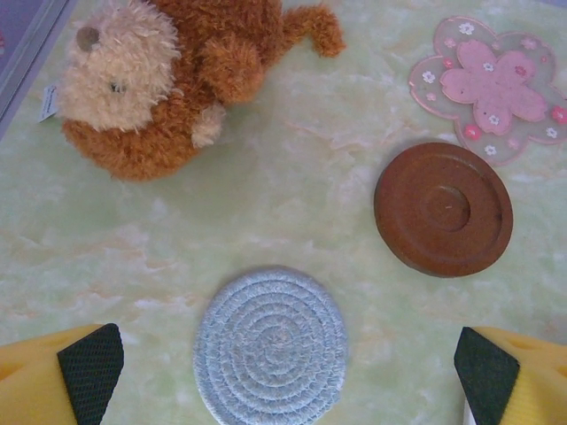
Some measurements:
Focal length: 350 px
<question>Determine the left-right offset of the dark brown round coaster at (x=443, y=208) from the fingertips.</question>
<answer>12.2 cm to the right</answer>
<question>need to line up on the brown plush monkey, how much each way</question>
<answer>7.8 cm to the left; 4.2 cm up</answer>
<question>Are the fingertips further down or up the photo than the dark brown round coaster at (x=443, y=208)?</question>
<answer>Down</answer>
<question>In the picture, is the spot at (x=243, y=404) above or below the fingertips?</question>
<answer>Below</answer>
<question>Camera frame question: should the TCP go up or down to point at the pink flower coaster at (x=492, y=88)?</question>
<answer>Up</answer>
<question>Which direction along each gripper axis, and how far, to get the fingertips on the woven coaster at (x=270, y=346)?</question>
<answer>1.2 cm to the left; 12.0 cm down; 9.1 cm forward</answer>
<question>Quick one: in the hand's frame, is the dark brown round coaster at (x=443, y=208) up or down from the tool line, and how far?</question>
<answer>5.9 cm down</answer>
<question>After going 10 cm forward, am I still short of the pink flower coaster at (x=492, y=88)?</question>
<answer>Yes</answer>
